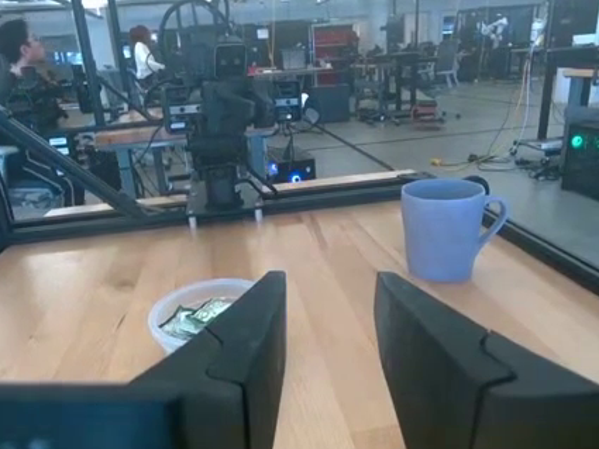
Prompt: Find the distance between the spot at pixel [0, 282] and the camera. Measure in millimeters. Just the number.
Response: 583

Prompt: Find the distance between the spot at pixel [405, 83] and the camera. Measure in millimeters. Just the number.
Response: 4738

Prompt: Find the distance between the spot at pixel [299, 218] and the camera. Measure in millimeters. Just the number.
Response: 747

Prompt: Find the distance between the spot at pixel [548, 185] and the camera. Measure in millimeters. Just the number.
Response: 3500

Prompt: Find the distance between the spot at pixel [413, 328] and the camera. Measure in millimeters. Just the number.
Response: 81

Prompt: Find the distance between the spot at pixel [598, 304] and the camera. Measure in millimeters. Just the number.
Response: 444

